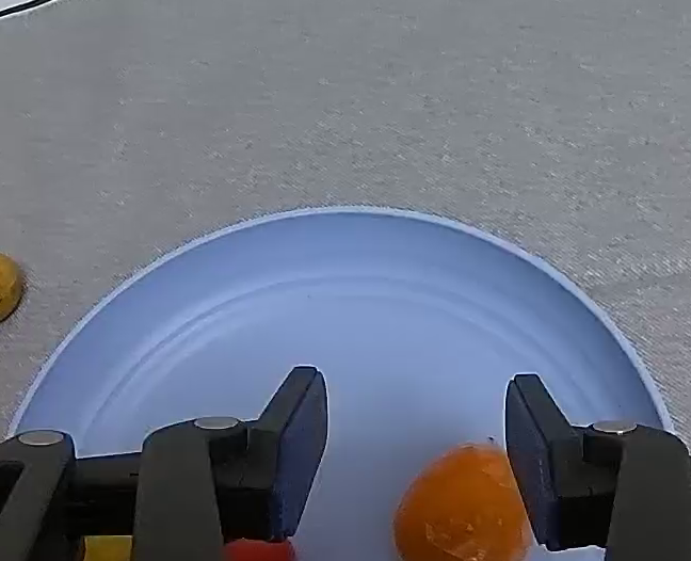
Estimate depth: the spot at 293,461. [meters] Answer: About 0.111 meters from the camera.
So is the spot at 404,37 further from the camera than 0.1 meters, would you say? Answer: Yes
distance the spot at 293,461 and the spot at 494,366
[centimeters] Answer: Roughly 13.7 centimeters in a straight line.
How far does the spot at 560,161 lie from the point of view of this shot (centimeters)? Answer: It's 27.9 centimeters away.
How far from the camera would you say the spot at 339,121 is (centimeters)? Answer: The camera is 31.1 centimeters from the spot at 339,121.
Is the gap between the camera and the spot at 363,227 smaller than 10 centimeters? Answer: No
